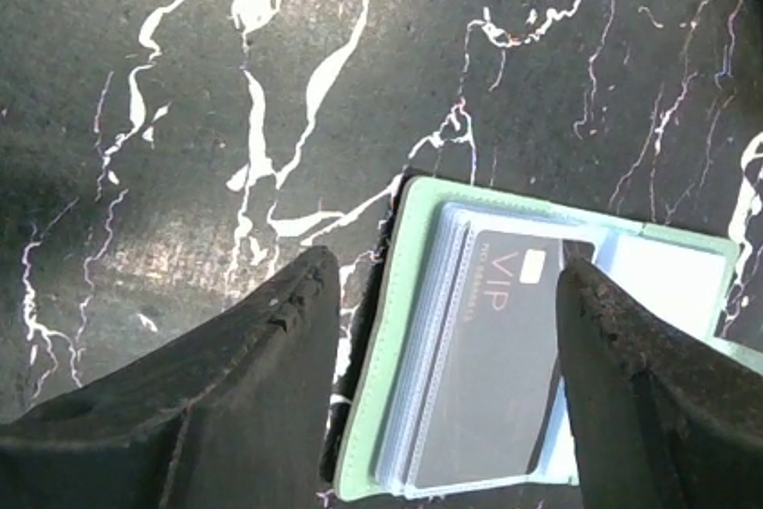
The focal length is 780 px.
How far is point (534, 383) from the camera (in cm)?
26.4
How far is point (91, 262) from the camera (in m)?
0.197
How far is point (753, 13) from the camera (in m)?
0.306
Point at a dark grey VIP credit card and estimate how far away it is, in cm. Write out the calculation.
Position in the image: (495, 378)
Opposite edges: (469, 482), (532, 236)
Size in pixels = √((532 − 469)² + (482 − 236)²) = 254 px
Actual size ≈ 8.5 cm
Depth = focal length × actual size / size in pixels = 780 × 8.5 / 254 = 26.1 cm
